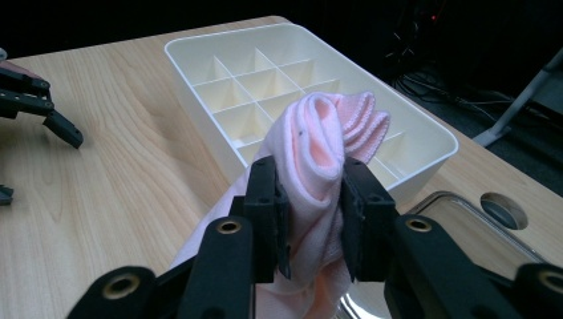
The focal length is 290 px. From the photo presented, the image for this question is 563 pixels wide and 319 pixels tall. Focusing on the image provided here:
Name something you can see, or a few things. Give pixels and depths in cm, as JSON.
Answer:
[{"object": "white divided tray", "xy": [425, 150], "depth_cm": 30.1}, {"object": "pink cloth", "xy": [319, 165], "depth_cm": 8.7}]

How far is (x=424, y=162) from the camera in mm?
305

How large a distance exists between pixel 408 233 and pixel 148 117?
14.25 inches

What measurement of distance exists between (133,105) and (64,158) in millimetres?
106

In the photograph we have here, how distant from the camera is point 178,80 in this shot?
1.048 feet

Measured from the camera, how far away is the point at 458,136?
1.318ft

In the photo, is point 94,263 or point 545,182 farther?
point 545,182

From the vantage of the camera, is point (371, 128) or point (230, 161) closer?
point (371, 128)

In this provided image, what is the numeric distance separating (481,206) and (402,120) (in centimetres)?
13.1

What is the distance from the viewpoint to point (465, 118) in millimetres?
1514

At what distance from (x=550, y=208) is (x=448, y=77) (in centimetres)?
152.1

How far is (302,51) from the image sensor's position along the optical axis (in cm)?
41.8

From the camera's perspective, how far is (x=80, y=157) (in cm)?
30.7

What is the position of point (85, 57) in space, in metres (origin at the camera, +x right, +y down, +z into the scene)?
(-0.301, -0.156, 0.441)

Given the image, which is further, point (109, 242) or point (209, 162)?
point (209, 162)

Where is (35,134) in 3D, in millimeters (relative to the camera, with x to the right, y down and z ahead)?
(-277, -27, 322)

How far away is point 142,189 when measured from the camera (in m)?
0.288

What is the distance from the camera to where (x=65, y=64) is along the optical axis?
42.3 cm
